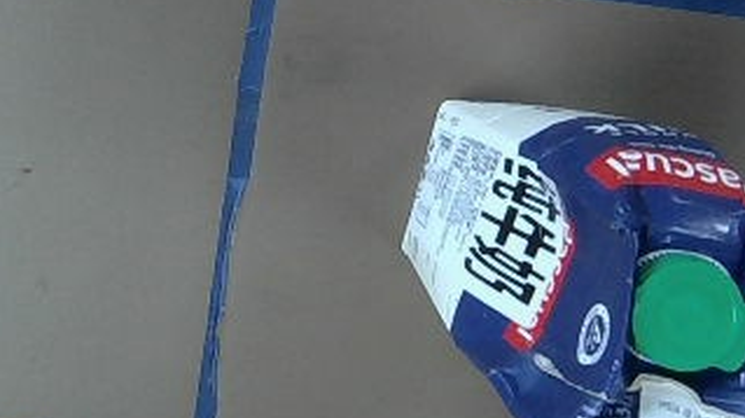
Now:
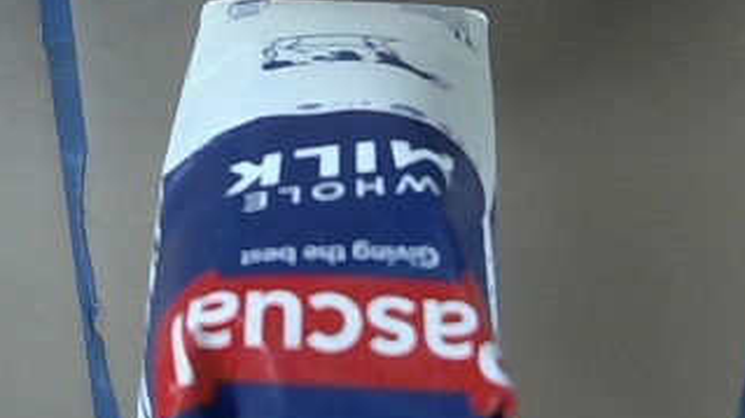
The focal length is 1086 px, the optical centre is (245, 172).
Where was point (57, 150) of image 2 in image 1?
[225, 175]
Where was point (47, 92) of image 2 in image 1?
[229, 127]
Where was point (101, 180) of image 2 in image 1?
[253, 204]
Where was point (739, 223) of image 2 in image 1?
hidden
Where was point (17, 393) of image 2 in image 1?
[134, 384]
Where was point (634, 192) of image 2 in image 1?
hidden
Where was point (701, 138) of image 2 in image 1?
hidden
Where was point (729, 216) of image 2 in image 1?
hidden
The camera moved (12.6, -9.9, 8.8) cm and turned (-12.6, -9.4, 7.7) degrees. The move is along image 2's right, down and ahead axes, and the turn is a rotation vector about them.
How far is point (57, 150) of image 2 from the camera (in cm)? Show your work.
Same point in image 1: (225, 175)
Lens distortion: small
Corrected for the turn = (225, 175) rotated by (12.6, 9.4, -7.7) degrees = (390, -78)
Parallax in x = 390 - 57 = 333 px
Pixels from centre = 390 - 245 = 145 px
Depth = (focal length × move right - pixels from centre × move ahead) / parallax = (1086 × 12.6 - 145 × 8.8) / 333 = (13683.6 - 1276) / 333 = 12407.6 / 333 = 37.3 cm
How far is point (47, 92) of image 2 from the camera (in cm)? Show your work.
Same point in image 1: (229, 127)
Lens distortion: small
Corrected for the turn = (229, 127) rotated by (12.6, 9.4, -7.7) degrees = (388, -130)
Parallax in x = 388 - 47 = 341 px
Pixels from centre = 388 - 245 = 143 px
Depth = (focal length × move right - pixels from centre × move ahead) / parallax = (1086 × 12.6 - 143 × 8.8) / 341 = (13683.6 - 1258.4) / 341 = 12425.2 / 341 = 36.4 cm
